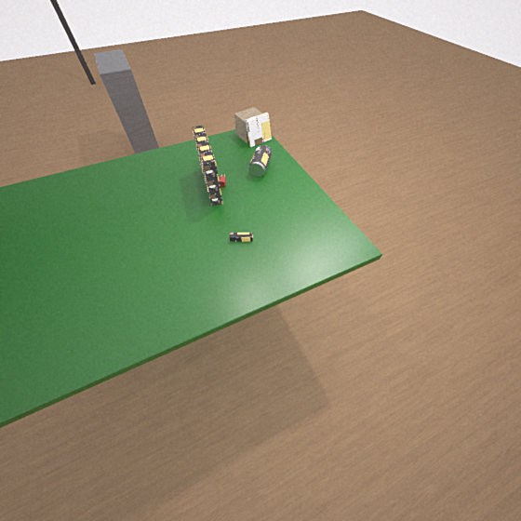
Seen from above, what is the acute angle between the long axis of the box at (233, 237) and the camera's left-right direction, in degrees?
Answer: 0 deg
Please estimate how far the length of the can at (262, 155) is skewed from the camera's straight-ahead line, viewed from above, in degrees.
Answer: 14 deg
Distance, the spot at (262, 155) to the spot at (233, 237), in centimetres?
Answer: 37.8 centimetres
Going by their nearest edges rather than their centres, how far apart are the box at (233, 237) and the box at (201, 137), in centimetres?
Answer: 15.5 centimetres
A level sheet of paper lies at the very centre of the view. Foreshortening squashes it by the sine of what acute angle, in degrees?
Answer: 55 deg
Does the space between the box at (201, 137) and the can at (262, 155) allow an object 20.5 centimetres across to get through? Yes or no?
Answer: no
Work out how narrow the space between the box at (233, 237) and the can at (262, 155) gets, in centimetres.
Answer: 29.4 centimetres
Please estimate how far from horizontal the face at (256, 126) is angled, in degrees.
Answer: 74 deg
